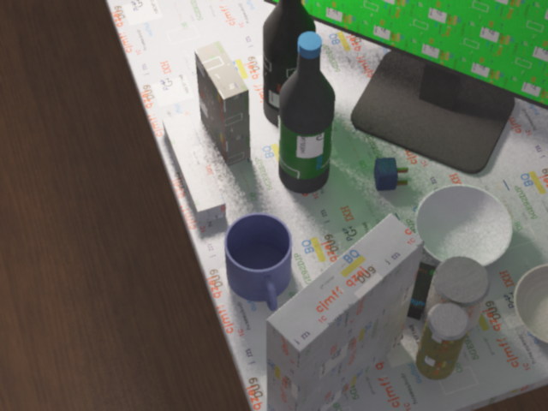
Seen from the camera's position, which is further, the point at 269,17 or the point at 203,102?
the point at 203,102

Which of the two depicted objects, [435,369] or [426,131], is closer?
[435,369]

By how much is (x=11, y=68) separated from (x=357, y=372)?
156.6 cm

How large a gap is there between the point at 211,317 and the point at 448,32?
3.315 feet

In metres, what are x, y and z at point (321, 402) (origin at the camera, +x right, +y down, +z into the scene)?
(0.060, 0.249, 1.390)

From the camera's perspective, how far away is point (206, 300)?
7.722 feet

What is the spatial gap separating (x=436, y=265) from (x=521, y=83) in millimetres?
282

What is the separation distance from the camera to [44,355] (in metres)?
2.286

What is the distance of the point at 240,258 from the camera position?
1551mm

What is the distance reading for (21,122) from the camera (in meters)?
2.599

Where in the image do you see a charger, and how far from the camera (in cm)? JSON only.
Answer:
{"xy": [388, 174], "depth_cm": 158.0}

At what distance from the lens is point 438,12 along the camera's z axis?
59.24 inches

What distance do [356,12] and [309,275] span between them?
0.386 metres

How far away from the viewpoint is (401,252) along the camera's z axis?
1.247 meters

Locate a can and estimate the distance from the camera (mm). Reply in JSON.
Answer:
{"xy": [442, 340], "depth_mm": 1351}

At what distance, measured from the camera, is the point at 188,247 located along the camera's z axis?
242.3 cm

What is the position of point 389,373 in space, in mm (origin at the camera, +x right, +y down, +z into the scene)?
(154, 225, 1465)

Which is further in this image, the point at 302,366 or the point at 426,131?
the point at 426,131

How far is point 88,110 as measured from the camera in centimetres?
261.7
